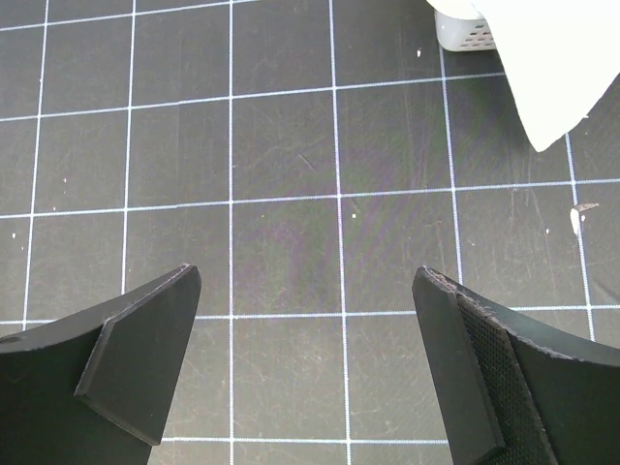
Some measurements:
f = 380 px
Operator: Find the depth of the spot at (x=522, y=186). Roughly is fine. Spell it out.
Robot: Three hundred thirty-eight millimetres
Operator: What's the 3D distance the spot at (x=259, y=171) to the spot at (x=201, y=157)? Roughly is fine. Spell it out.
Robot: Sixty-two millimetres
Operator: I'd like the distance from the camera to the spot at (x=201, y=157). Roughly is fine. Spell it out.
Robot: Three hundred seventy-seven millimetres
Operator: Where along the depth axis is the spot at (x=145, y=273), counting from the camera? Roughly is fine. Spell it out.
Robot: Three hundred sixty-seven millimetres
